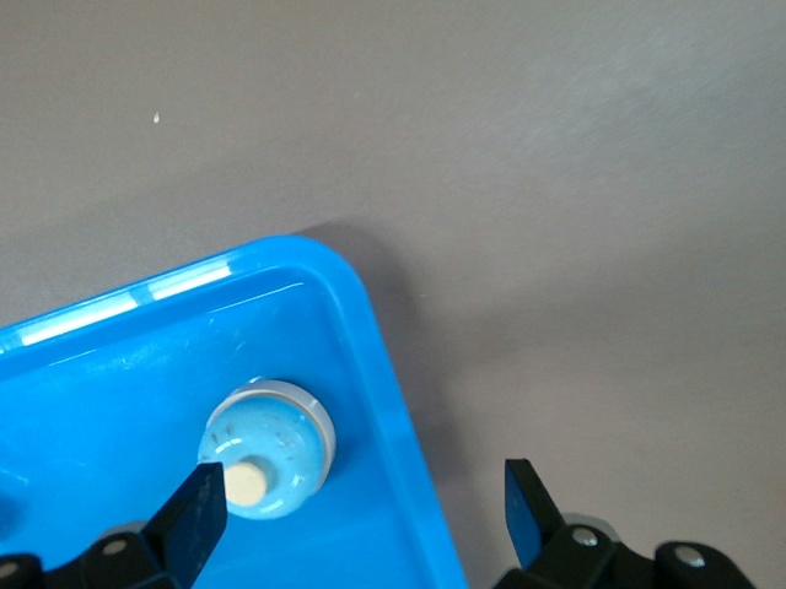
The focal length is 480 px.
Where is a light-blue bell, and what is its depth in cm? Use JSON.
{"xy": [268, 448], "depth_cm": 21.0}
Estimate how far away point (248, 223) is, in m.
0.232
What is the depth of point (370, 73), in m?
0.217
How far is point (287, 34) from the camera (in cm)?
21.7
